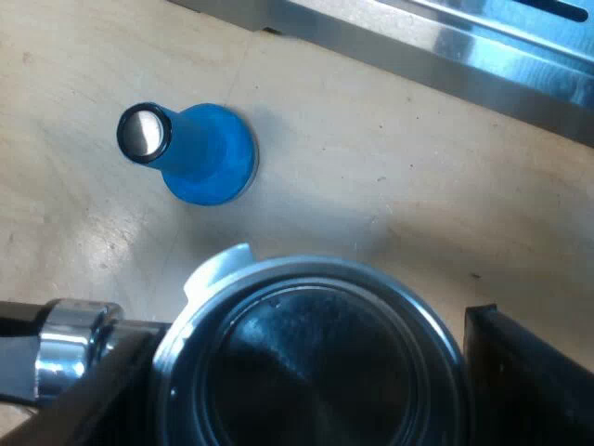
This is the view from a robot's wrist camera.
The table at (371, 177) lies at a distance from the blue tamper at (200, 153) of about 8.2 centimetres.
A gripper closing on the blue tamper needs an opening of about 4.7 centimetres.
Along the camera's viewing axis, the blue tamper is 25.2 centimetres out.
